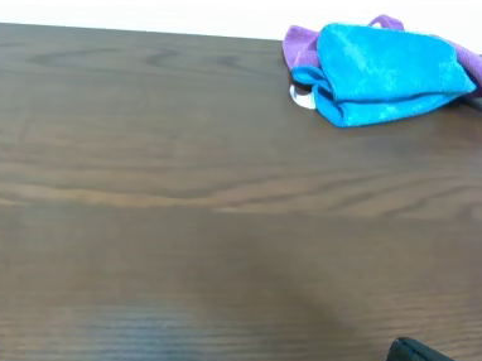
[request] What's the grasp width for the blue cloth?
[reply] The true width of the blue cloth is 0.099 m.
